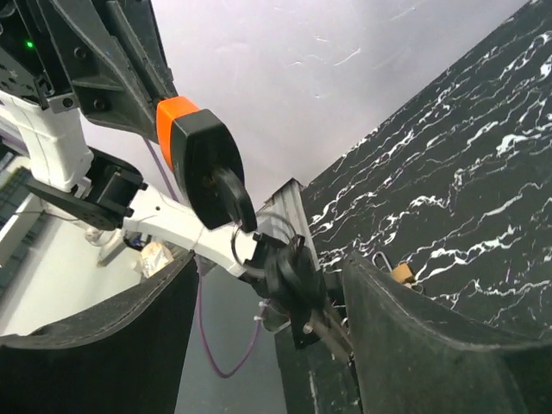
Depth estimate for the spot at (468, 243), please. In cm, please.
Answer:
50.0
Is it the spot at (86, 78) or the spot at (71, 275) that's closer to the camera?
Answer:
spot at (86, 78)
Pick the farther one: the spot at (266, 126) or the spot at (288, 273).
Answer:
spot at (266, 126)
